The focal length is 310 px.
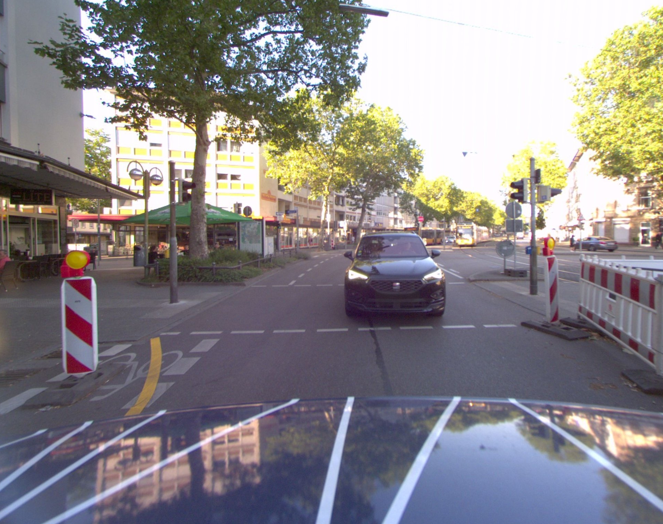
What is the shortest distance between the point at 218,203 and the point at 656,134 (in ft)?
121

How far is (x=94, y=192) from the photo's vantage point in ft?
46.9

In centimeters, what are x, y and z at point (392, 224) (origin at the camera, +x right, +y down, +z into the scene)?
(1551, -944, 7780)

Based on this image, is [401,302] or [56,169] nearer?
[401,302]

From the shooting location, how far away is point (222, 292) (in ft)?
32.6

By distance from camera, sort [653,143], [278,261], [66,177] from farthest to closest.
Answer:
[653,143] → [278,261] → [66,177]

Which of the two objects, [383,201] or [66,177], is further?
[383,201]

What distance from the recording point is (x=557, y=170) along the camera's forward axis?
150 ft

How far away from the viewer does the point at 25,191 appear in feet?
43.3

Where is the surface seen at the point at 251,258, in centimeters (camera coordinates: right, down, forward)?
(-356, -17, 1452)

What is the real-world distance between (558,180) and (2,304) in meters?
58.3

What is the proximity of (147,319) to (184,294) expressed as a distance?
9.27 ft

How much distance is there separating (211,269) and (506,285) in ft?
30.4

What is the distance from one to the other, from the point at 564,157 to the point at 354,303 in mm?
61986

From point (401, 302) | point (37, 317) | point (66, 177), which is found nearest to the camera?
point (401, 302)

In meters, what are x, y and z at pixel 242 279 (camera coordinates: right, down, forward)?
(-2.93, 0.56, 10.75)

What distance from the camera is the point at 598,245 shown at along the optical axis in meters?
27.6

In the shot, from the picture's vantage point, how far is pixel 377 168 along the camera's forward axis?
40195 mm

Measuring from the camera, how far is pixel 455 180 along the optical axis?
7341 cm

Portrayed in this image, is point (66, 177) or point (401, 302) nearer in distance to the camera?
point (401, 302)

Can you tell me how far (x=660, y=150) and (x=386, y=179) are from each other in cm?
3306

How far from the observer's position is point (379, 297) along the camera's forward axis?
539cm

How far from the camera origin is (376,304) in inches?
215
